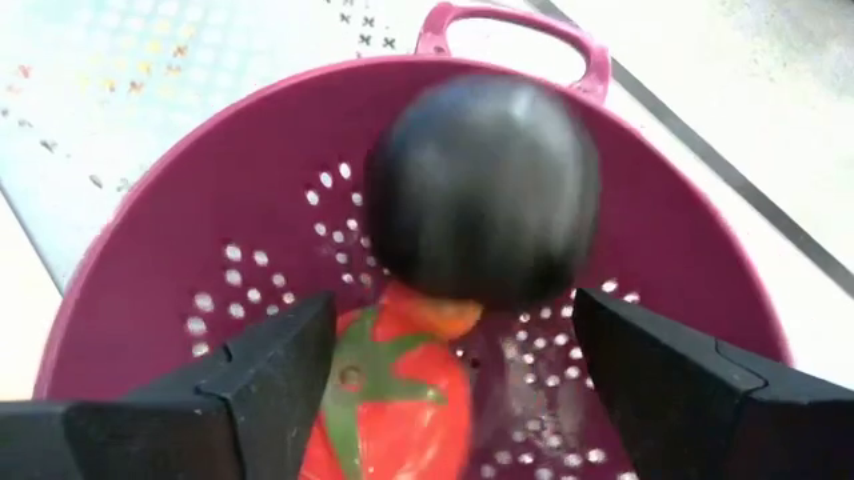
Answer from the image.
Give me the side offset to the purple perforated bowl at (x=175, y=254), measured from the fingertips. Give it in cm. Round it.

Left 7 centimetres.

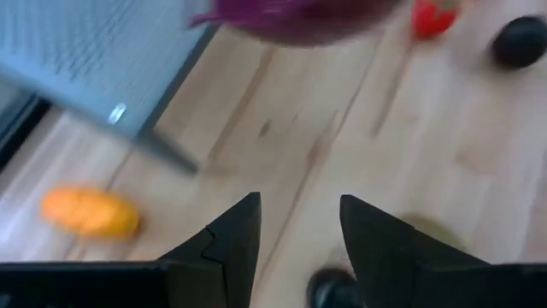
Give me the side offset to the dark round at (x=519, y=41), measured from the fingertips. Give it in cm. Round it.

Right 27 centimetres.

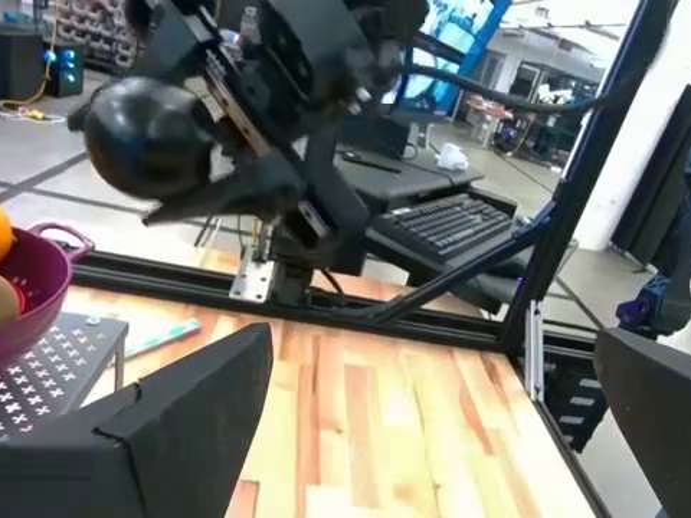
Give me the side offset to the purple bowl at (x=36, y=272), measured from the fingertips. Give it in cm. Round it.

Left 25 centimetres.

